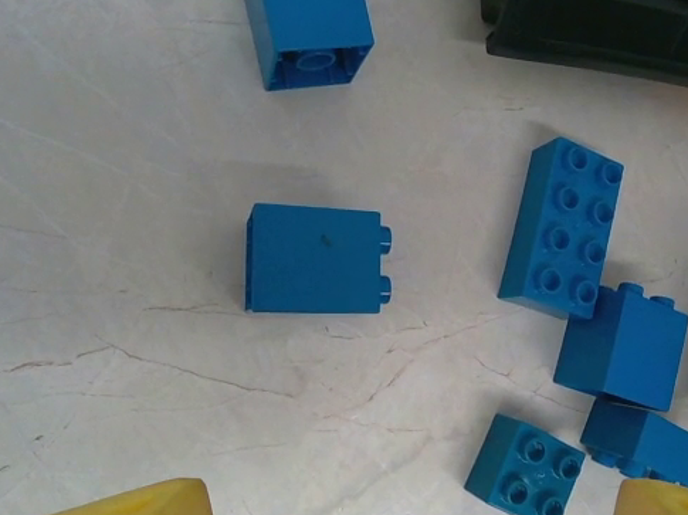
**Question:** Which way, left or right, should a helper shove the square blue brick @ (620,353), as seen by the camera, so the gap between it and the gripper shrinks?
**Answer:** Left

**Question:** Would tapping the small square blue lego @ (525,471) from the right move it closer to the middle of the image?
**Answer:** Yes

**Question:** Suppose the picture is rotated 360 degrees. Which side of the gripper would the small square blue lego @ (525,471) then be on, left or right?
**Answer:** Right

**Question:** Compared with the right side of the image, does the left side show more or less of the square blue brick @ (620,353)?
**Answer:** Less

